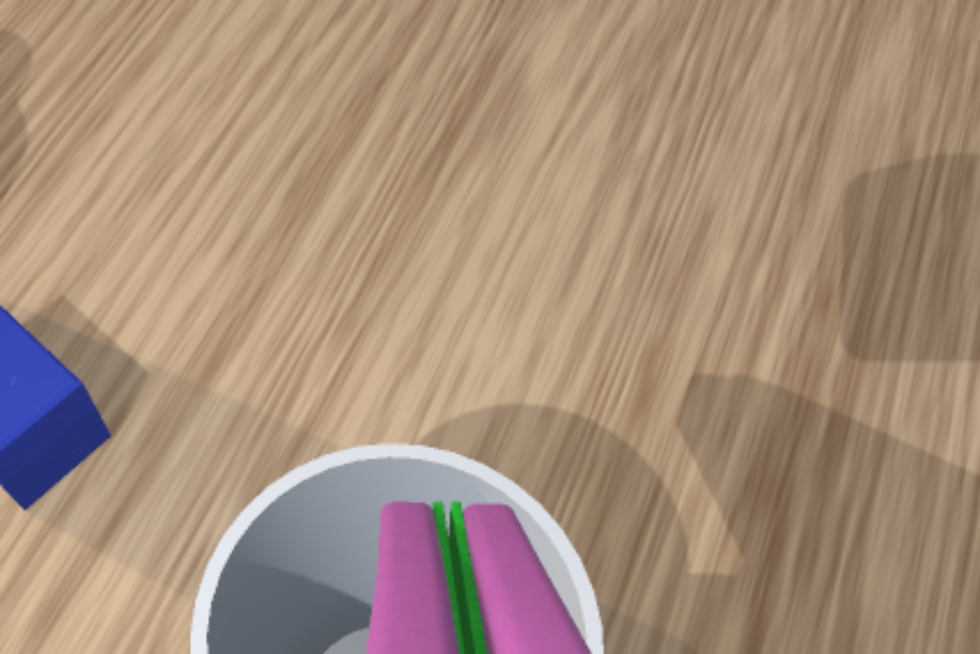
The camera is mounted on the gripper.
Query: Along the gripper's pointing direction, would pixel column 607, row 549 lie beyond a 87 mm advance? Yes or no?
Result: Yes
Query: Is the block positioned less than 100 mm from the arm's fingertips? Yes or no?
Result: No
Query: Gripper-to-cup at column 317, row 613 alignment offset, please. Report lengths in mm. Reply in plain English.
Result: About 18 mm to the left and 98 mm down.
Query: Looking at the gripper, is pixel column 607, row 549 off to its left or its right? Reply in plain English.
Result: Right, judging by the image.
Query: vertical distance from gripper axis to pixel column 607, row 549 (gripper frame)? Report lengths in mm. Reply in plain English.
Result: Estimate: 105 mm down.
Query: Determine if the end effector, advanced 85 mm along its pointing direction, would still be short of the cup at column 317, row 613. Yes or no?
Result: Yes
